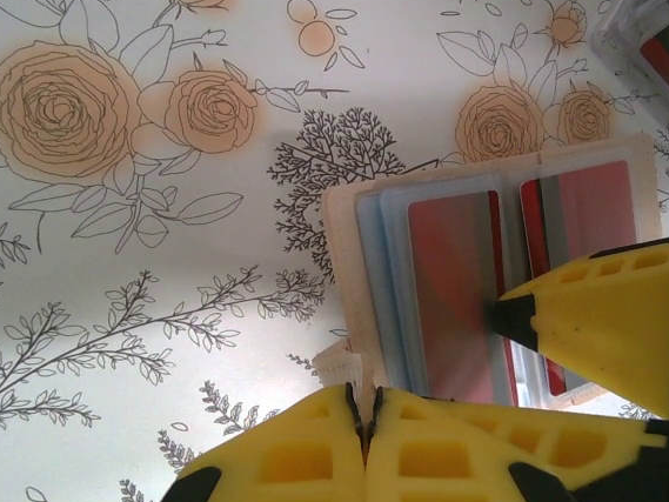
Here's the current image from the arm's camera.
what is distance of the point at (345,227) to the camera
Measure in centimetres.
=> The camera is 15.3 centimetres from the point at (345,227).
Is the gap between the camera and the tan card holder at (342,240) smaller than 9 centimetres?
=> Nope
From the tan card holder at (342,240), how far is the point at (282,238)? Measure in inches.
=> 0.8 inches
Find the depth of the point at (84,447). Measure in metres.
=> Roughly 0.141 metres.
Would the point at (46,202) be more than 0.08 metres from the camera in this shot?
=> Yep
